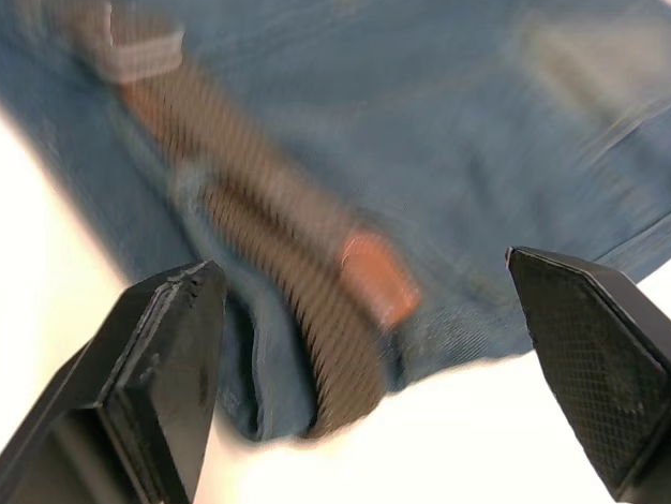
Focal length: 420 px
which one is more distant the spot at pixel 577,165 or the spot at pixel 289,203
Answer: the spot at pixel 577,165
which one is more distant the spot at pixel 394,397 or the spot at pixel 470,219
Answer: the spot at pixel 470,219
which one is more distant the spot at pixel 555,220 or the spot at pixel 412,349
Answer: the spot at pixel 555,220
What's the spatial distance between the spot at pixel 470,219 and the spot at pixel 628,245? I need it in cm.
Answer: ~10.6cm
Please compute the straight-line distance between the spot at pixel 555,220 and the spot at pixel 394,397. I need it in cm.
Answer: ~15.6cm
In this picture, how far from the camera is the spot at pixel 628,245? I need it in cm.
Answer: ~25.8cm
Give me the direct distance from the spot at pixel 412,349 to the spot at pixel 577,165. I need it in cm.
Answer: ~19.6cm
